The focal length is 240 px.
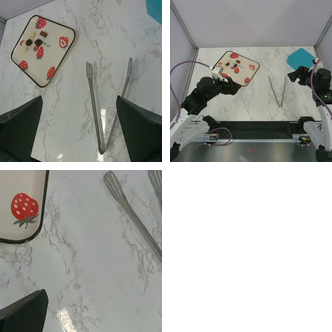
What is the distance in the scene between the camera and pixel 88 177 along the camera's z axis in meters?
0.50

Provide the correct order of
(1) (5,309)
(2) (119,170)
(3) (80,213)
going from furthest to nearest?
1. (2) (119,170)
2. (3) (80,213)
3. (1) (5,309)

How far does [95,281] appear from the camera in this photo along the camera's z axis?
0.43 metres

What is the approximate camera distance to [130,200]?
520mm

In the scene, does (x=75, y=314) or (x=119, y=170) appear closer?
(x=75, y=314)

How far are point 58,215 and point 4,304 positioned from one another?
0.595 feet

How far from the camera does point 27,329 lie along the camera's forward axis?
0.12 m

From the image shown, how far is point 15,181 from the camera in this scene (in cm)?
44.0

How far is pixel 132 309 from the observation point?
0.44 meters

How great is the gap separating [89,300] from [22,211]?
19.1 cm

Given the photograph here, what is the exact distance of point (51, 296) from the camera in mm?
402

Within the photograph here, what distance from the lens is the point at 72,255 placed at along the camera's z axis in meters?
0.44

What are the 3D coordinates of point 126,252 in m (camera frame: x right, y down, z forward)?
(0.093, 0.003, 0.477)

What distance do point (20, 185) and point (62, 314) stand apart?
23.4 cm

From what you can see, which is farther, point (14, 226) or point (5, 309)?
point (14, 226)

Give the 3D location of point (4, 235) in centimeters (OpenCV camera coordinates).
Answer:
(-12.0, -2.4, 40.4)

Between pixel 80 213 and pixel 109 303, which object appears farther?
pixel 80 213

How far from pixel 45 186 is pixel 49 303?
0.667ft

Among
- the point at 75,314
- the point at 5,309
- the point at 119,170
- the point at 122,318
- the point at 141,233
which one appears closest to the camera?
the point at 5,309

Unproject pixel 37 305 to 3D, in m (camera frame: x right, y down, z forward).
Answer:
(-0.024, 0.030, 0.135)

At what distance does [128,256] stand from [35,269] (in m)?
0.18

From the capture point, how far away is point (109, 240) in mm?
471

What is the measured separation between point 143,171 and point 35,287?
1.214ft
